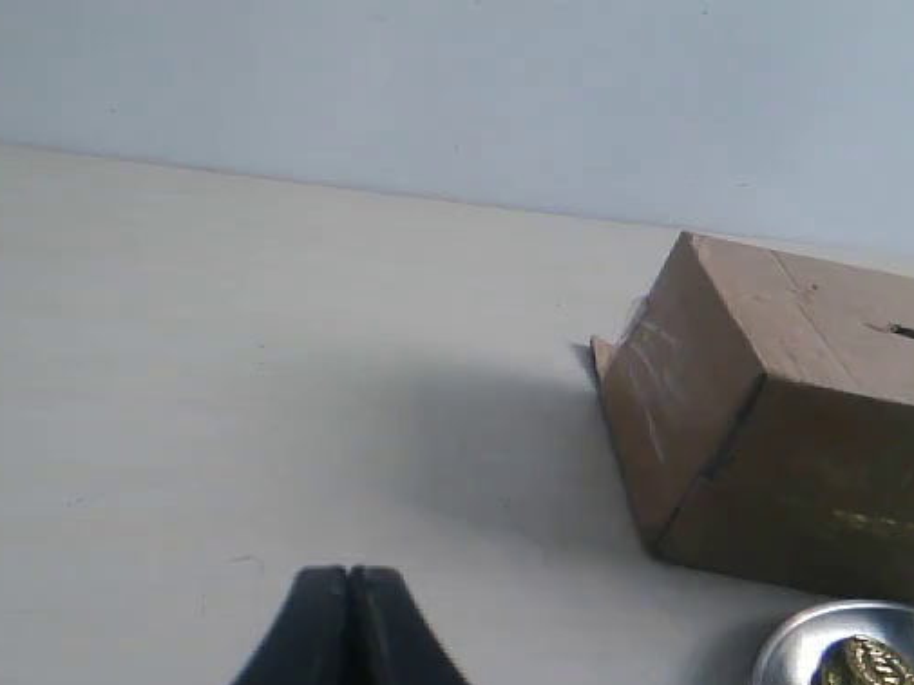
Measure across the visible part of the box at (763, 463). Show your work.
Real size ≈ 16.2 cm
Endpoints: (742, 575), (802, 258)
Apparent size = sqrt((802 - 742)^2 + (575 - 258)^2) = 323 px
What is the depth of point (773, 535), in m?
0.392
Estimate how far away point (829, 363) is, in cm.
36.4
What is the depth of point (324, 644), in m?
0.093
